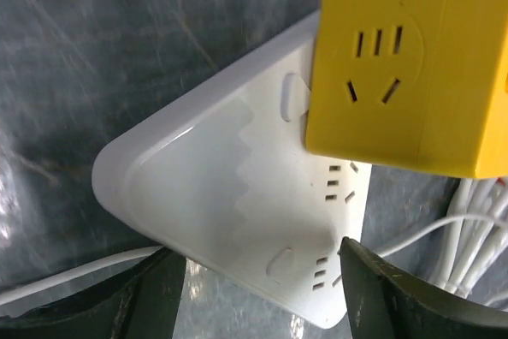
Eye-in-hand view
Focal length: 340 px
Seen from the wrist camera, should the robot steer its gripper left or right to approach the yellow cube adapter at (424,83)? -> right
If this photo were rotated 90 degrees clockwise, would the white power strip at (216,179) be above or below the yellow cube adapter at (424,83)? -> above
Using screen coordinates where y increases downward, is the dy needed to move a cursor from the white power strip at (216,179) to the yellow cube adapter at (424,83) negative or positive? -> negative
